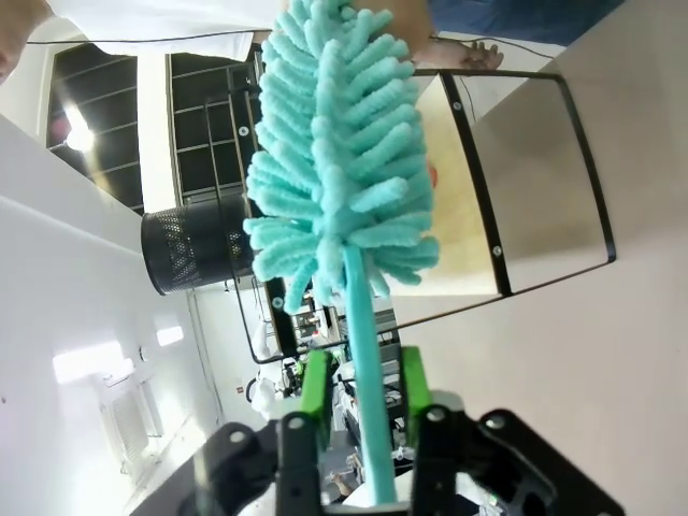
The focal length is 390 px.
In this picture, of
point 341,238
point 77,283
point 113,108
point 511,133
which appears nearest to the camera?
point 341,238

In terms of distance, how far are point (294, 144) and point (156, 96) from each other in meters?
6.74

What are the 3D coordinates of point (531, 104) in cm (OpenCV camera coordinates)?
(22.3, -19.3, 40.0)

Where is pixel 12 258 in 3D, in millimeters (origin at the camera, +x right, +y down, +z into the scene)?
(-1889, -42, 1617)

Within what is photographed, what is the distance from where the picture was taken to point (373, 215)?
0.13 metres

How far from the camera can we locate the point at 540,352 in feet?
1.60

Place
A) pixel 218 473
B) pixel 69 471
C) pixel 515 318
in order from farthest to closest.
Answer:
pixel 69 471
pixel 515 318
pixel 218 473

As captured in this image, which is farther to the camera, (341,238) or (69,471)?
(69,471)

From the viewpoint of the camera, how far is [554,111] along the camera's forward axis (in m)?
0.37

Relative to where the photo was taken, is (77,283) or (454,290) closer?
(454,290)

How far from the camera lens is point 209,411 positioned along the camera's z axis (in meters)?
5.20

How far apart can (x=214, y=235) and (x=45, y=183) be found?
2628 mm

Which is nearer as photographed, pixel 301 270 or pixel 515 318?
pixel 301 270

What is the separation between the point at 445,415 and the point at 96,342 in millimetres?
3143

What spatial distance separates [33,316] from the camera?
1.76 meters

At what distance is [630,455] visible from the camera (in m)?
0.32

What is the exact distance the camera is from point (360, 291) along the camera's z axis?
0.13 m

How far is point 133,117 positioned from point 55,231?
407.1cm

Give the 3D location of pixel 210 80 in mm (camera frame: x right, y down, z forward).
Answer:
(-2308, -3177, 5830)

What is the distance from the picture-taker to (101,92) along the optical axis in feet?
16.87

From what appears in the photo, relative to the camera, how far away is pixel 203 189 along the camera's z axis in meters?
6.00

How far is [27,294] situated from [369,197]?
2.48 meters
